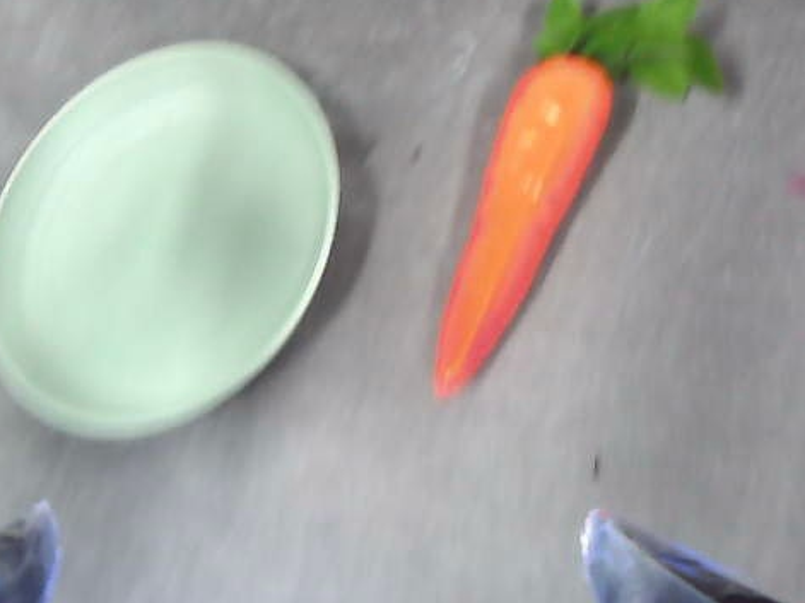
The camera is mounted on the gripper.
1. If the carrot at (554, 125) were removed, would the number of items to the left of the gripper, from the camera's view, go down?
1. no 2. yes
1.
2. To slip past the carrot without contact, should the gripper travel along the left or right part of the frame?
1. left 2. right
1.
